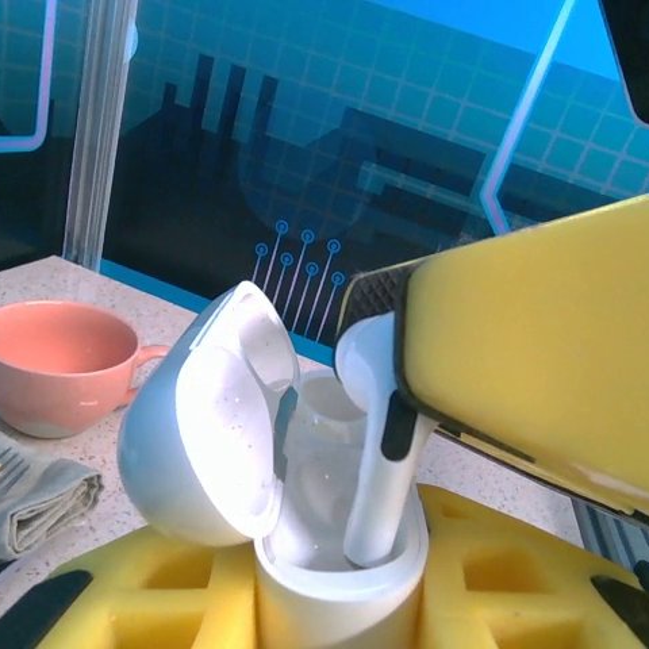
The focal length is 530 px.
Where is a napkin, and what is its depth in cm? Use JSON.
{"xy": [56, 492], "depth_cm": 31.2}
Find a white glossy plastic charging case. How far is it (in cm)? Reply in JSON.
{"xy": [239, 446], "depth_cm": 7.7}
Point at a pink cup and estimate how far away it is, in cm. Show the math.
Location: (56, 361)
Edge pixels: (15, 428), (92, 305)
Span in the image = √((92 − 15)² + (428 − 305)²) = 145 px
True span ≈ 11.7 cm
Distance = focal length × true span / span in the image = 530 × 11.7 / 145 = 42.8 cm
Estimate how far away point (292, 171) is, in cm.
66.2
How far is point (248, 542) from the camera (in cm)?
7.8
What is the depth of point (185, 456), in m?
0.066
